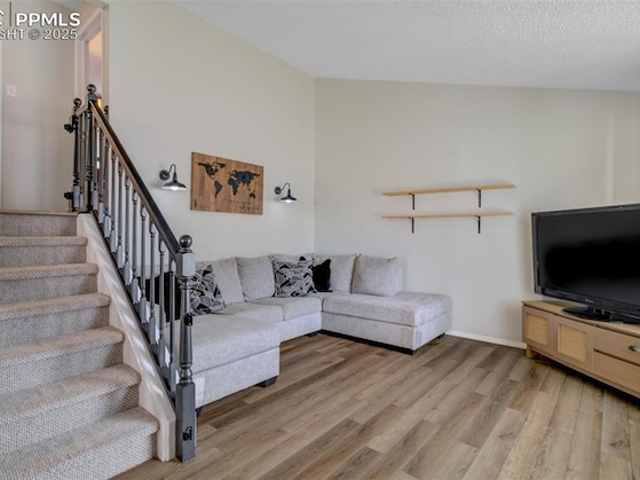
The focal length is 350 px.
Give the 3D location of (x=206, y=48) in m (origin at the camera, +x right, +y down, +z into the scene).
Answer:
(-1.23, -2.07, 3.74)

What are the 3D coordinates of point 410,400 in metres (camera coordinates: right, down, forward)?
(0.64, 1.15, 2.56)

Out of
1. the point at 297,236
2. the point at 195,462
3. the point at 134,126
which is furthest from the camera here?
the point at 297,236

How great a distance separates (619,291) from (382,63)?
3.09 m

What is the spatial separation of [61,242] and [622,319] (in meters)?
4.20

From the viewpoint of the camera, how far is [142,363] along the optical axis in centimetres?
187

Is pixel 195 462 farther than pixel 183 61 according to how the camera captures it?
No

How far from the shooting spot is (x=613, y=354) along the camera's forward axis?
2680mm

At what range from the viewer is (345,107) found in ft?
16.4

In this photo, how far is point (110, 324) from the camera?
2.10m

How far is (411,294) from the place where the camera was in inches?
166

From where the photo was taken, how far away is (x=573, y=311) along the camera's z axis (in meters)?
3.15

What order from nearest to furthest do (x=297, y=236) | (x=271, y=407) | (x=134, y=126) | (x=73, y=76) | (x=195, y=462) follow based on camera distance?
(x=195, y=462), (x=271, y=407), (x=134, y=126), (x=73, y=76), (x=297, y=236)

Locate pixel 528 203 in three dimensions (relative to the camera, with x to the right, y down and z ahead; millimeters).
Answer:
(2165, -383, 3776)

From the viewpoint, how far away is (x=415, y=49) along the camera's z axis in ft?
11.3

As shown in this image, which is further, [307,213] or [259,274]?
[307,213]

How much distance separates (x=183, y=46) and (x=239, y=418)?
11.5 ft

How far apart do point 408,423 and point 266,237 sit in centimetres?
289

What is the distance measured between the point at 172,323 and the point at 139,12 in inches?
118

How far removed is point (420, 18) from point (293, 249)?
309cm

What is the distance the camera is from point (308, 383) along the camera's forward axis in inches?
110

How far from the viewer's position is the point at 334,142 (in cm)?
515

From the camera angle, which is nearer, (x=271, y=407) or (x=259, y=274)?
(x=271, y=407)
